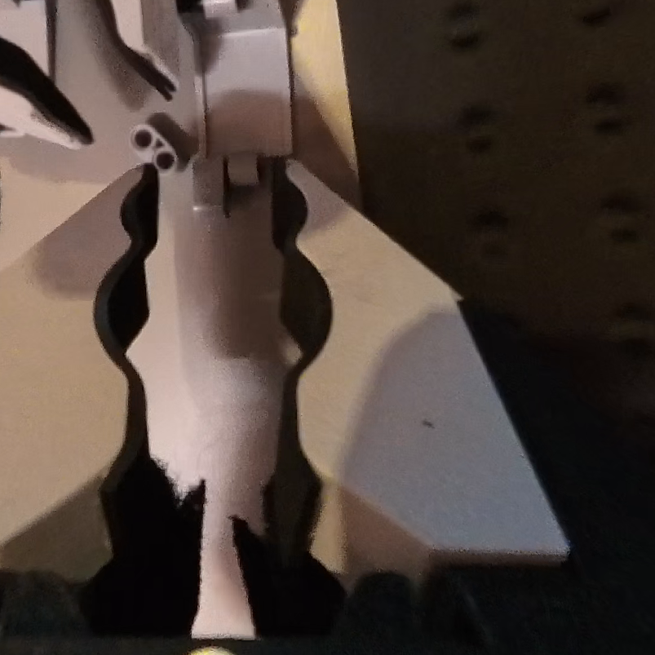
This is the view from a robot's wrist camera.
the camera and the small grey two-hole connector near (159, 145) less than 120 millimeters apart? no
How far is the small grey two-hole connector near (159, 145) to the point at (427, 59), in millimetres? 67 millimeters
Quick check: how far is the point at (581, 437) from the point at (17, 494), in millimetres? 62 millimeters
